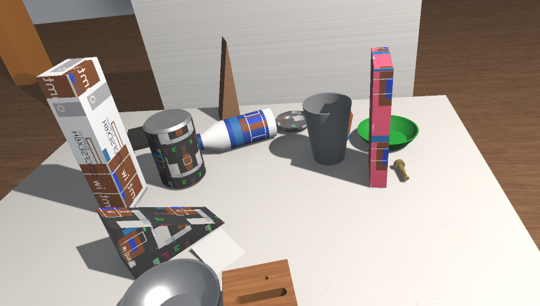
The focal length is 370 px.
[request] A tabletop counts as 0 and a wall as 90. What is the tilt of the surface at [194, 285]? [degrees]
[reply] 42°
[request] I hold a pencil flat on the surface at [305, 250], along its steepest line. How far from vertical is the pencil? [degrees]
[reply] 90°
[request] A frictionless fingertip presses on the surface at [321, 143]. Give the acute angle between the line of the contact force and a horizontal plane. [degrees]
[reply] 7°
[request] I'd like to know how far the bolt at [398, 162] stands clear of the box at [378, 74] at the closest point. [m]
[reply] 0.014 m
